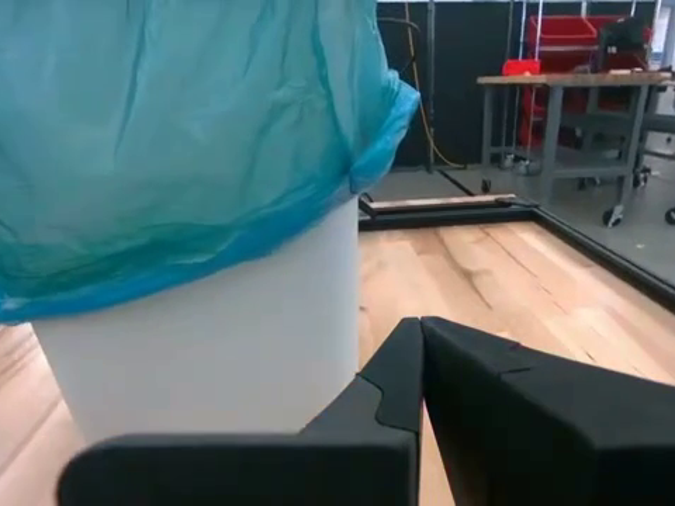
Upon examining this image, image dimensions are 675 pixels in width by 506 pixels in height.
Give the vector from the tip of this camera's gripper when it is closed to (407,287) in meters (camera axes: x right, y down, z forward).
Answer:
(0.066, 0.023, 0.443)

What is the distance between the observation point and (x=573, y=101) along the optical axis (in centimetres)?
341.6

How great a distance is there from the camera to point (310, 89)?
0.21 metres

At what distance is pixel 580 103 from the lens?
3429mm

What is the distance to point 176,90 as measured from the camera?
8.01 inches

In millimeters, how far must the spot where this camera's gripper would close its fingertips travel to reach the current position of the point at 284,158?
137

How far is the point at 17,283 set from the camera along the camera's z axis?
0.786 feet

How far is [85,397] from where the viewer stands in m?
0.28

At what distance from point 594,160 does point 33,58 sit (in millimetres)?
3608

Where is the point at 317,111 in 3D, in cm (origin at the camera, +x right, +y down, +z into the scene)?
(-0.9, -6.7, 21.7)

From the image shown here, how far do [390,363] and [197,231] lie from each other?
6.64 inches

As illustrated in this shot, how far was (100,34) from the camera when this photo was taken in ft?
0.65

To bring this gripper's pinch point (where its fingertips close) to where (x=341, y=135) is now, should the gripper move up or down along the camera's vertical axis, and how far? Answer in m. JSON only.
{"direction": "up", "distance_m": 0.075}

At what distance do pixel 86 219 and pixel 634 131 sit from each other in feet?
12.00

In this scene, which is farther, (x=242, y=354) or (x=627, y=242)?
(x=627, y=242)

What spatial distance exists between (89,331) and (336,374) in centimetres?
14.3

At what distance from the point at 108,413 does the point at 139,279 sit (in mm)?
105

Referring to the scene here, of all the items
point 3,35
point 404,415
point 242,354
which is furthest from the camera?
point 242,354

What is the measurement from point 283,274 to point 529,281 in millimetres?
393

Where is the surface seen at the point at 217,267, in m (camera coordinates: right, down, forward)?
(-0.058, 0.007, 0.229)

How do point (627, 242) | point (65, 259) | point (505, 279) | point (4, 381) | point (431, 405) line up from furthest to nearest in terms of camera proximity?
1. point (627, 242)
2. point (505, 279)
3. point (4, 381)
4. point (65, 259)
5. point (431, 405)

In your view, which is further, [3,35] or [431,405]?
[3,35]

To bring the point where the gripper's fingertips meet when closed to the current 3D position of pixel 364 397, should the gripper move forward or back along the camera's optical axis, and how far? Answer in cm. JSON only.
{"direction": "back", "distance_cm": 4.0}

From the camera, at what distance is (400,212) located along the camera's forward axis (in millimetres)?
807

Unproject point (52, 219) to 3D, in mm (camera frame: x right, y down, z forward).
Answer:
(-131, -15, 221)

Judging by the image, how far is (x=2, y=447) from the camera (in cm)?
34.7

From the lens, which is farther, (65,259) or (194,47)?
(65,259)
